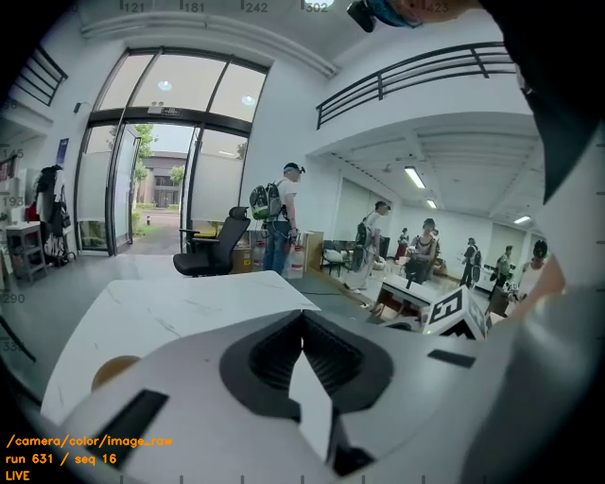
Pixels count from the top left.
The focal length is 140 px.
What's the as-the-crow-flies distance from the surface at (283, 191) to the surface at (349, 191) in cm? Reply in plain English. The straight-line distance between the surface at (283, 191) and the surface at (349, 191) is 269 centimetres.
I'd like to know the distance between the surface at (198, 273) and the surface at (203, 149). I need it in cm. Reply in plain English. Going straight from the surface at (198, 273) to the surface at (203, 149) covers 232 centimetres.
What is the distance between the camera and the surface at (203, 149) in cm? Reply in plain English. The depth of the surface at (203, 149) is 205 centimetres.
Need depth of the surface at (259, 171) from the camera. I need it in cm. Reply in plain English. The photo places the surface at (259, 171) at a depth of 254 centimetres.
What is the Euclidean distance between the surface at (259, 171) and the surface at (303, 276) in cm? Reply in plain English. The segment joining the surface at (259, 171) and the surface at (303, 276) has a length of 215 centimetres.
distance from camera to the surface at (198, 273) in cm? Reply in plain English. Seen from the camera, the surface at (198, 273) lies at a depth of 114 centimetres.
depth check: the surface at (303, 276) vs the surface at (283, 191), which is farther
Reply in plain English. In this photo, of the surface at (303, 276) and the surface at (283, 191), the more distant one is the surface at (303, 276).
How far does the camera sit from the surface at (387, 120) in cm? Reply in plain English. The photo places the surface at (387, 120) at a depth of 130 centimetres.
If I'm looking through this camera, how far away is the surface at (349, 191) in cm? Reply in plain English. The surface at (349, 191) is at a depth of 369 centimetres.
